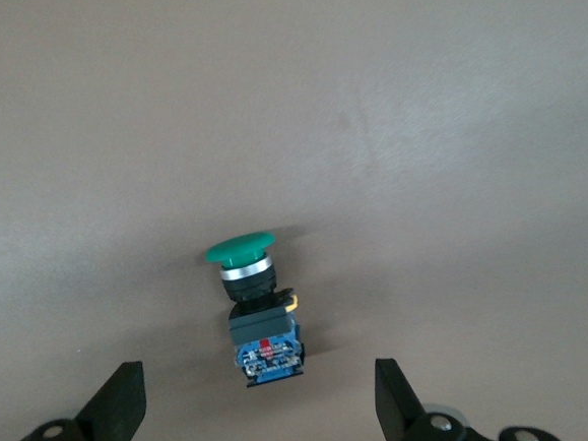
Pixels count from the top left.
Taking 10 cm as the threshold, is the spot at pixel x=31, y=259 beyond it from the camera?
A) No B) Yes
B) Yes
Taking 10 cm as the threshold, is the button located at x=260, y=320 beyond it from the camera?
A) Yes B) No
A) Yes
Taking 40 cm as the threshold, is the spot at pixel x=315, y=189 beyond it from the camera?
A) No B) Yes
A) No
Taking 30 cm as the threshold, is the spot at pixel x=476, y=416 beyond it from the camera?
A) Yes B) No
B) No
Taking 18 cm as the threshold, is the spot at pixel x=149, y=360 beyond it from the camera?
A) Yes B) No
A) Yes
